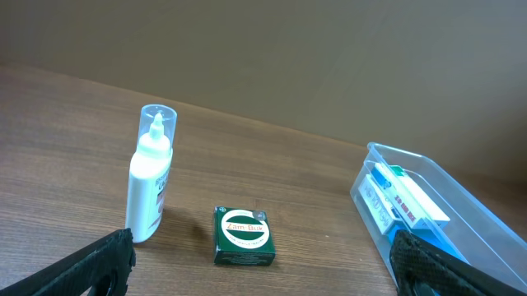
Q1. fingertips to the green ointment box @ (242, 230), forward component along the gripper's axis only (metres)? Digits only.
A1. 0.154

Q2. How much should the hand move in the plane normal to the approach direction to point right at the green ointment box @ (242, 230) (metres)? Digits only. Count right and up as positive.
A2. -0.024, -0.139

